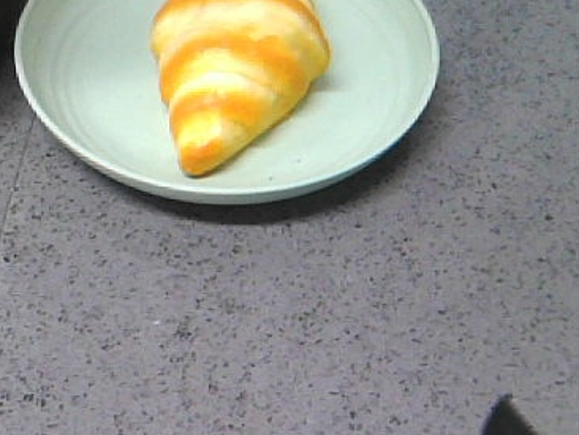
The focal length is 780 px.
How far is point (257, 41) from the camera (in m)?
0.340
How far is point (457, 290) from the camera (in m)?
0.320
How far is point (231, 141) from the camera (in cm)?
34.0
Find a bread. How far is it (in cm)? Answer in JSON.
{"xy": [238, 43], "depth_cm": 33.9}
